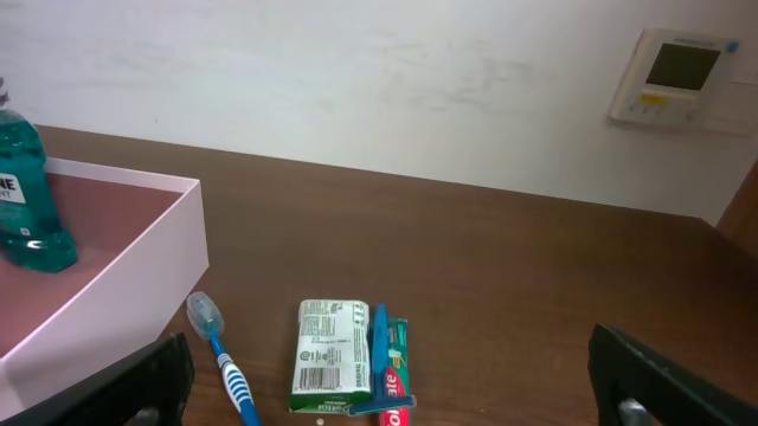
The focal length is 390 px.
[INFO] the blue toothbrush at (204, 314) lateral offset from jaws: left 0.131 metres
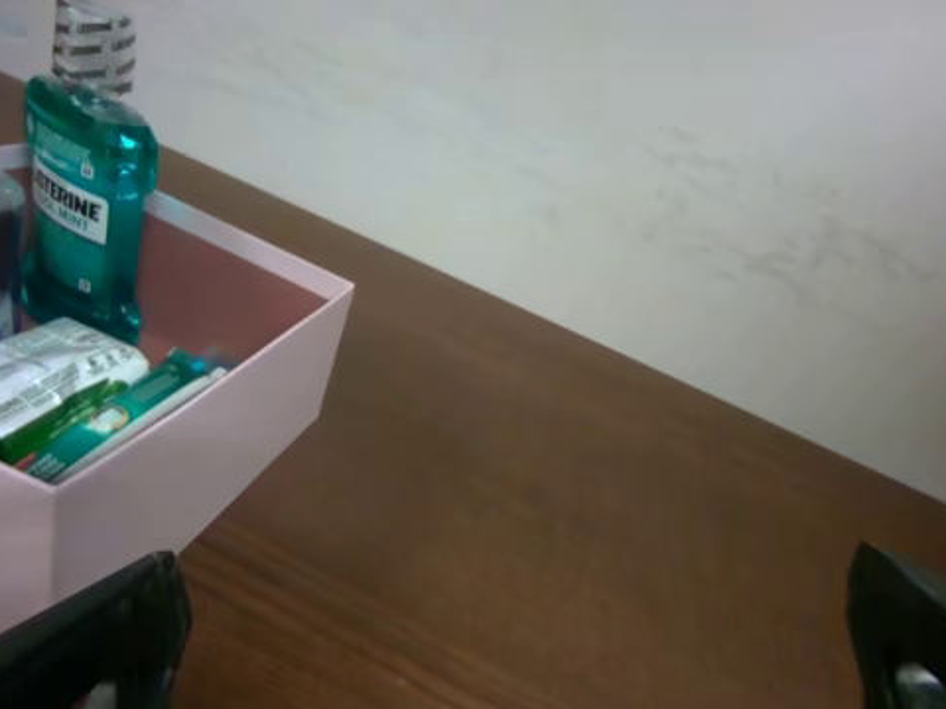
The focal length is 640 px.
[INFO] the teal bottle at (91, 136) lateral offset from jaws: left 0.189 metres
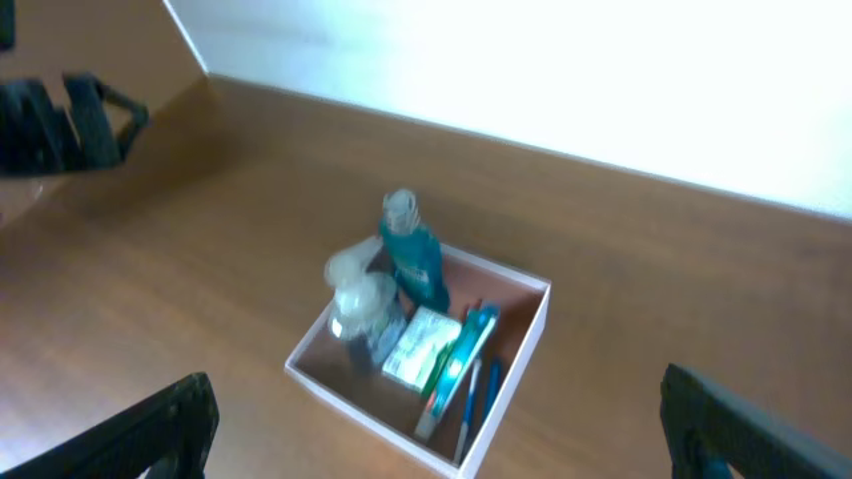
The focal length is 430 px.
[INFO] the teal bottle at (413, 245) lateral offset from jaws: left 0.011 metres
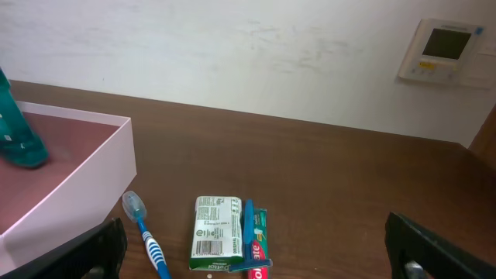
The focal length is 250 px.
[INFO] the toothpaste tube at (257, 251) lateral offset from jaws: right 0.011 metres
